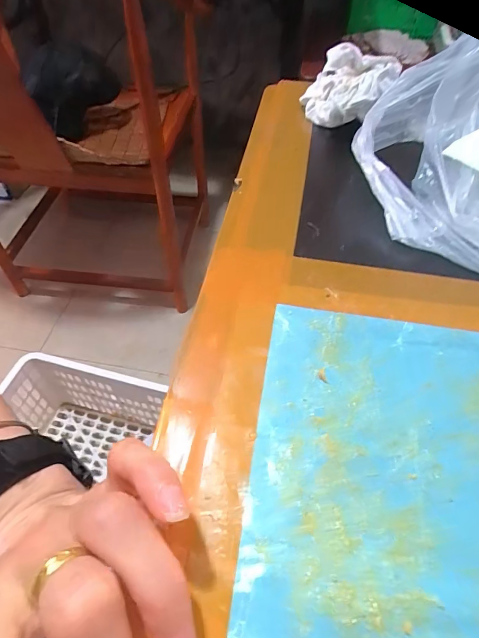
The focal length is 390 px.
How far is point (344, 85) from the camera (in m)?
0.315
